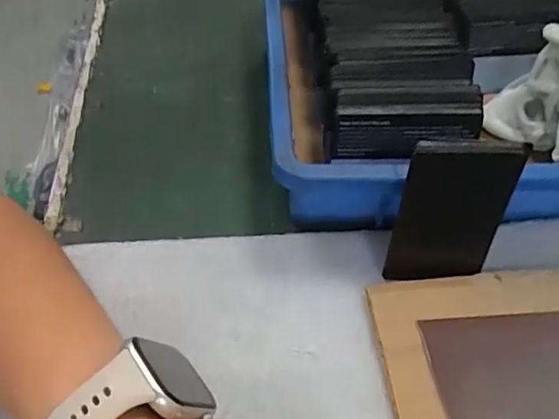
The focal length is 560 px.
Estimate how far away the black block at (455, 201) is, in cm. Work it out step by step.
Edge pixels: (382, 276), (526, 145)
Actual size ≈ 10.1 cm
Size in the image = √((526 − 382)² + (276 − 145)²) = 195 px
Depth = focal length × actual size ÷ size in the image = 560 × 10.1 ÷ 195 = 29.0 cm
